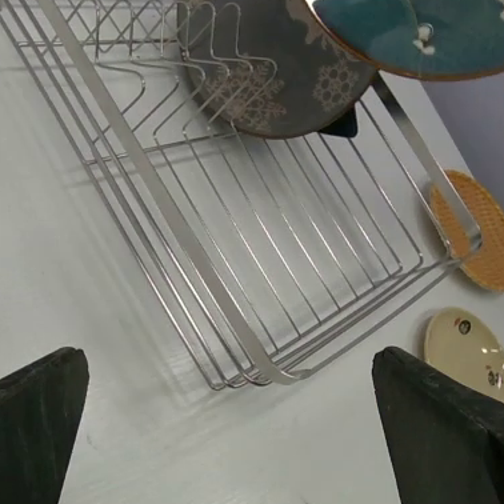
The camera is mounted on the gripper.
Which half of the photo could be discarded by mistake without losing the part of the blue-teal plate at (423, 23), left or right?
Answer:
Left
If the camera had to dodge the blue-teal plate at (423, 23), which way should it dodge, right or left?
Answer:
Left
